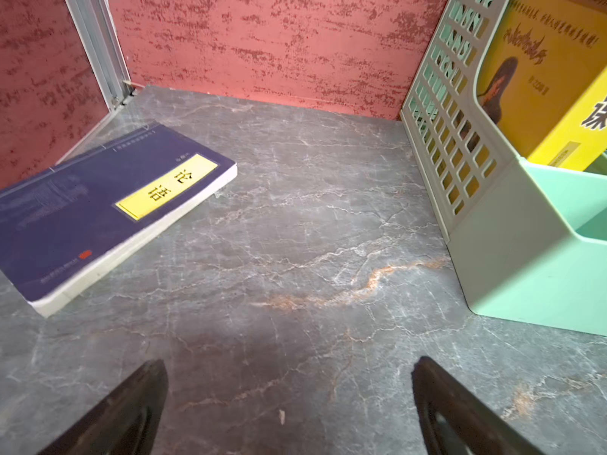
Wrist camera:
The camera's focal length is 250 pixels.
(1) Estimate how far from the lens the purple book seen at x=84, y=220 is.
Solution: That's 0.190 m.
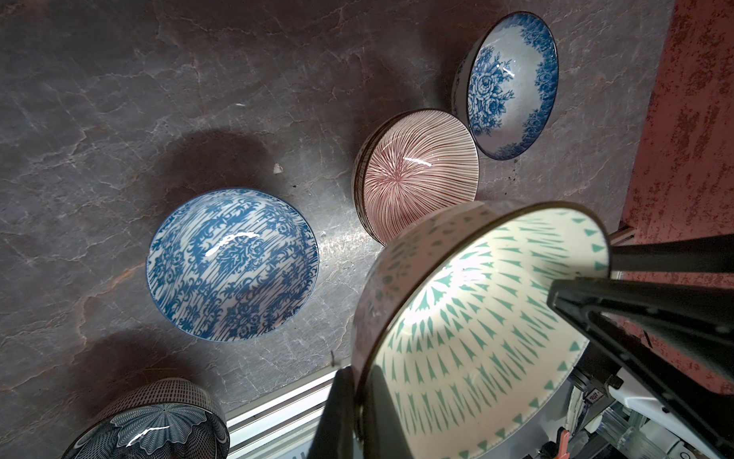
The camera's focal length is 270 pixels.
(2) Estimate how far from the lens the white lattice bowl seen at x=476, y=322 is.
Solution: That's 0.153 m.
